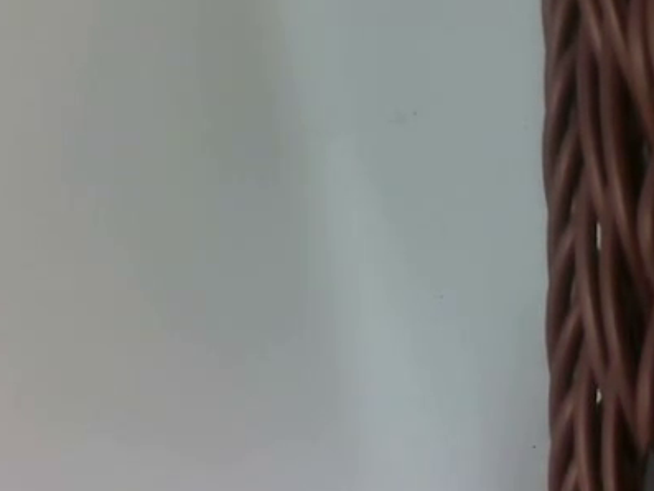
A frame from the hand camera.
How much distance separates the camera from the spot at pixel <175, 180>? About 15.7in
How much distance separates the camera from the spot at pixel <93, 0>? About 15.4in
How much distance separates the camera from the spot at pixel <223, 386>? About 15.7in
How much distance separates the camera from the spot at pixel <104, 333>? About 15.0in
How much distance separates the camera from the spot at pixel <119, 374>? About 15.0in
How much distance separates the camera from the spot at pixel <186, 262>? About 15.6in
